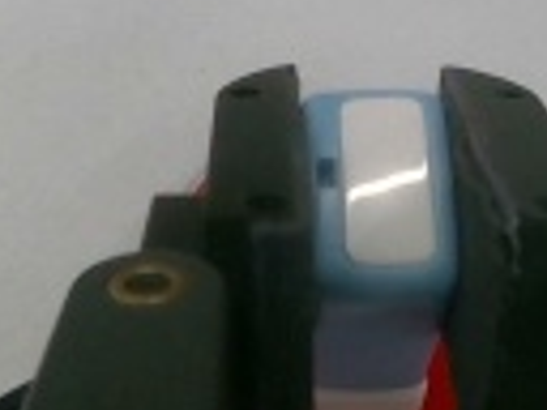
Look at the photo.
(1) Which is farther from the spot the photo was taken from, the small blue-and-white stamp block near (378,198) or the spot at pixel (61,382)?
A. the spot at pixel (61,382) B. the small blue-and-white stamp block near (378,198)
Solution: B
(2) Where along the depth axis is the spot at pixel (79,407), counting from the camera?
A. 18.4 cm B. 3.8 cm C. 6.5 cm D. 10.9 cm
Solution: C
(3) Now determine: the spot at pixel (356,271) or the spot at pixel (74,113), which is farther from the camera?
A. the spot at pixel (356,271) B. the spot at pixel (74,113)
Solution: B
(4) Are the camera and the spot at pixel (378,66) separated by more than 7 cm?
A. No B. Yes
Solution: B
